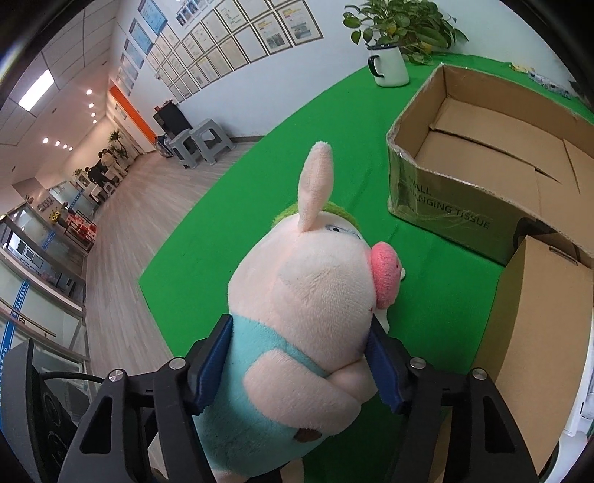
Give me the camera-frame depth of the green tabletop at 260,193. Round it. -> It's roughly 13 inches from the lens.
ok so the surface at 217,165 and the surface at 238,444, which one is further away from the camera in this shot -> The surface at 217,165, I'd say.
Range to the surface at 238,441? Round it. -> Around 3 inches.
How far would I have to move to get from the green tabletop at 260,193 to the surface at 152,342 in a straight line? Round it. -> Estimated: 71 inches.
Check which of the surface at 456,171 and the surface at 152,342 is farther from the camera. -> The surface at 152,342 is deeper.
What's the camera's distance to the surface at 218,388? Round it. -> 3 inches or so.
